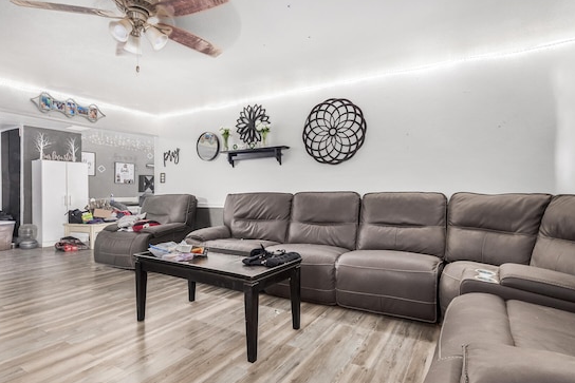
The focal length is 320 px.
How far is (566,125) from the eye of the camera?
275 centimetres

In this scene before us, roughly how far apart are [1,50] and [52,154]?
405cm

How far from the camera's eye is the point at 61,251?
5.35 meters

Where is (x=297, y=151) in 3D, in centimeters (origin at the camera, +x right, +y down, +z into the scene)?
(13, -51, 408)

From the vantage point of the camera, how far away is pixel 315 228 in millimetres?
3557

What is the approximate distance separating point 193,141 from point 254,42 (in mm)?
2667

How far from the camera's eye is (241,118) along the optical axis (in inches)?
178

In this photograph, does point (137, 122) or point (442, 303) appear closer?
point (442, 303)

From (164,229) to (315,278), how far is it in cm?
237

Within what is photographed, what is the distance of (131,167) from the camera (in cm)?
838

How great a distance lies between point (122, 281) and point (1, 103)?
2.45 meters

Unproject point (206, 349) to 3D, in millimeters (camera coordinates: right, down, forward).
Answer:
(-520, 1018, 2044)

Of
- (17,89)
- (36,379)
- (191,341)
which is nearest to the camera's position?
(36,379)

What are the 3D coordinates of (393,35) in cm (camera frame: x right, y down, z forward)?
(87, -129, 266)

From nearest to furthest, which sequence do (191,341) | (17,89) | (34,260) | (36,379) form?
(36,379)
(191,341)
(17,89)
(34,260)

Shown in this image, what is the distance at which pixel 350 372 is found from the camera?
1.80 m

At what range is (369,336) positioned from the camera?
2.27m

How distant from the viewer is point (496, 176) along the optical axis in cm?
301

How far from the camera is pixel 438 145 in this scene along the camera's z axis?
3269mm

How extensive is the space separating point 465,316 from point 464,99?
92.9 inches

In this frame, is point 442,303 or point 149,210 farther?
point 149,210

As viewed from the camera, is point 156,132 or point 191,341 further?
point 156,132

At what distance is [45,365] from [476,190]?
3601mm
